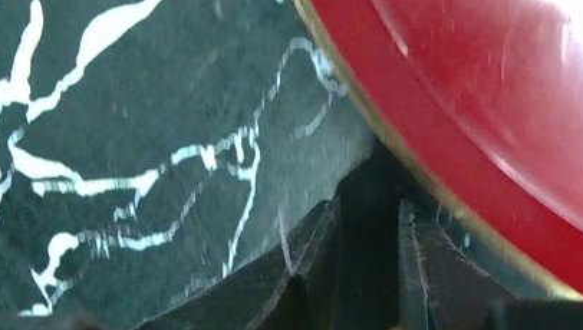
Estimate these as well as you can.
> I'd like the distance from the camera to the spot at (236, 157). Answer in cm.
16.2 cm, roughly.
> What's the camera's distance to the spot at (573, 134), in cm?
The camera is 13.3 cm from the spot at (573, 134).
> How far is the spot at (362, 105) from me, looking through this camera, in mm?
The depth is 130 mm.
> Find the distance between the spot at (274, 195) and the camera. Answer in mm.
161 mm from the camera.
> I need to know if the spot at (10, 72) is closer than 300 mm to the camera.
yes
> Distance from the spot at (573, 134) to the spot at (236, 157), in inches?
3.2 in
